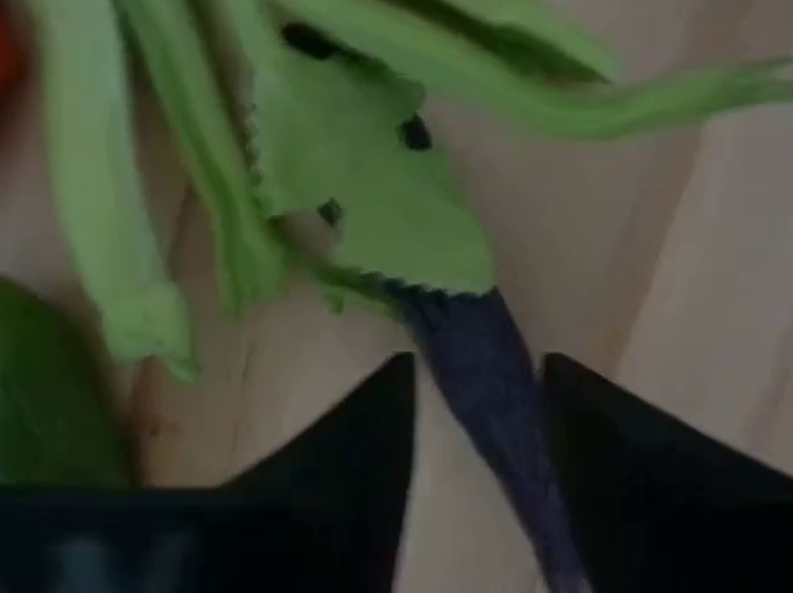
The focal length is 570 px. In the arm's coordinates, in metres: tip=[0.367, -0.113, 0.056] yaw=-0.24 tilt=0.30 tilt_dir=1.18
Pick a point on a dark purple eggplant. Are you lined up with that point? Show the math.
Dark purple eggplant: pixel (482, 392)
Going straight down, the gripper lands at: (463, 343)
Gap right in the image: about 0.005 m
Gap up in the image: about -0.015 m
Image right, in the arm's axes = (cos(yaw), sin(yaw)) = (cos(-0.24), sin(-0.24)) = (0.971, -0.238)
Image up, in the arm's axes = (-sin(yaw), cos(yaw)) = (0.238, 0.971)
Move = gap right * image right + gap up * image up = 0.005 * (0.971, -0.238) + (-0.015) * (0.238, 0.971) = (0.001, -0.016) m
Target = tip + move = (0.367, -0.113) + (0.001, -0.016) = (0.368, -0.129) m
Length of the move = sqrt(0.001^2 + (-0.016)^2) = 0.016 m
Lined up (within 0.02 m)? 0.016 < 0.02, so yes
